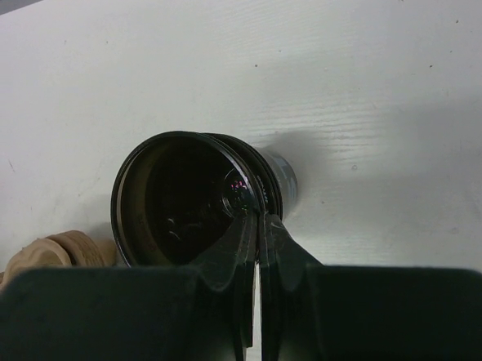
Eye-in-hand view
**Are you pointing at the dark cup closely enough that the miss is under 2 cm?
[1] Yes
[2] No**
2

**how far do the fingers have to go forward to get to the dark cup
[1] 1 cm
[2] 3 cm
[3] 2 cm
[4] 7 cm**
2

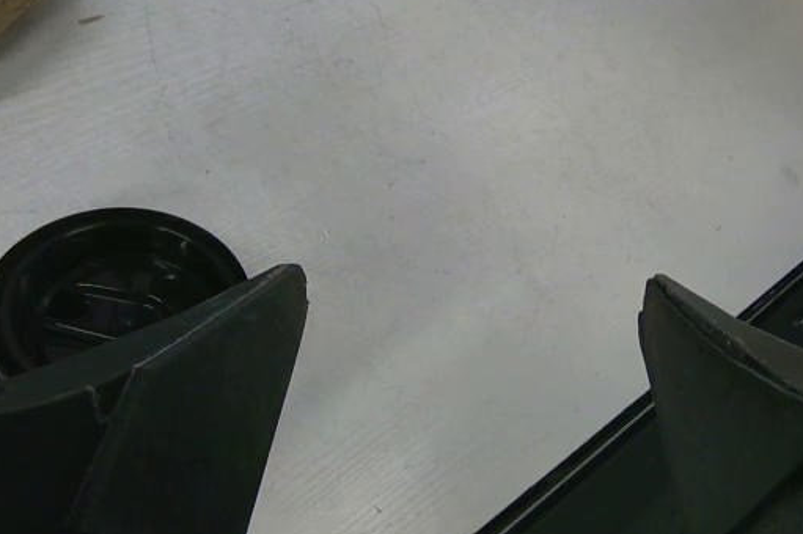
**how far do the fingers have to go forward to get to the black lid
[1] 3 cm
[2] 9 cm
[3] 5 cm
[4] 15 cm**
3

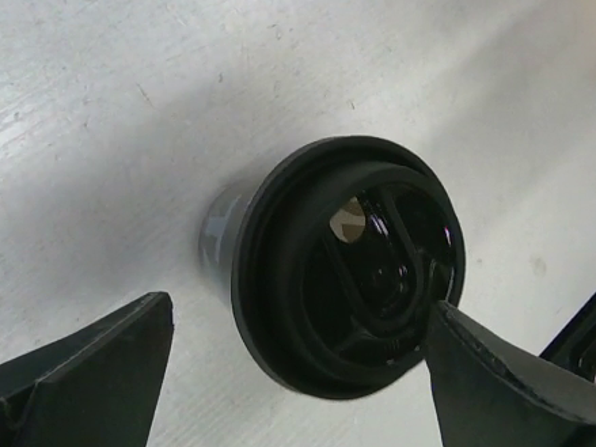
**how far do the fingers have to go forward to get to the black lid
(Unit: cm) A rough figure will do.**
2 cm

